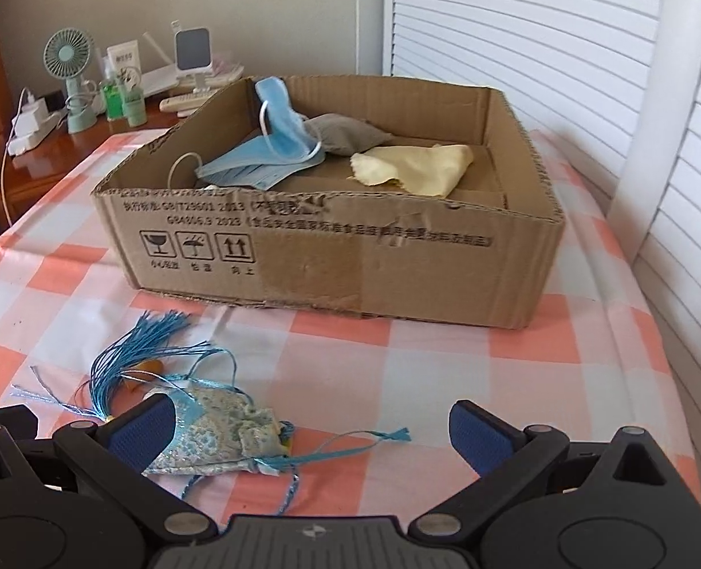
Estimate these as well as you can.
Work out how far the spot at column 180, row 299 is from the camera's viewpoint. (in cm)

25.5cm

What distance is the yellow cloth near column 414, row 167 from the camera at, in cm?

34.0cm

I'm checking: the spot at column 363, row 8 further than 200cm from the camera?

no

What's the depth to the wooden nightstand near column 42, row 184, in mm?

526mm

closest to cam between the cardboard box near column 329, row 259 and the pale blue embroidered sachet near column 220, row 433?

the pale blue embroidered sachet

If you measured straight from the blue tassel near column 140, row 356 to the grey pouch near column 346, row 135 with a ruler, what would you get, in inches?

9.9in

